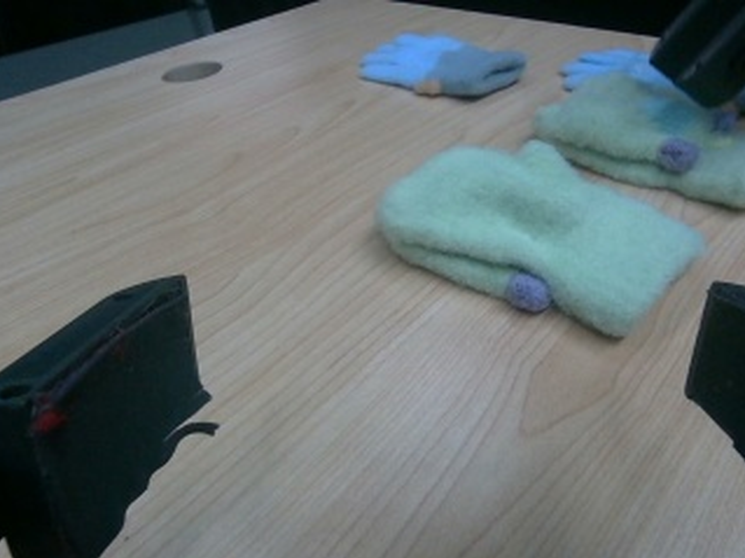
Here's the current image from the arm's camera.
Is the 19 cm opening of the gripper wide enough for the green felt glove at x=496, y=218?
yes

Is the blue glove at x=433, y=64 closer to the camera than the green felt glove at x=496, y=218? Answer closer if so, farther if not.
farther

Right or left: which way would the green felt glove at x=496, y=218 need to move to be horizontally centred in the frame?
left

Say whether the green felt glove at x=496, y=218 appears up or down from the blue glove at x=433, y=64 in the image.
down

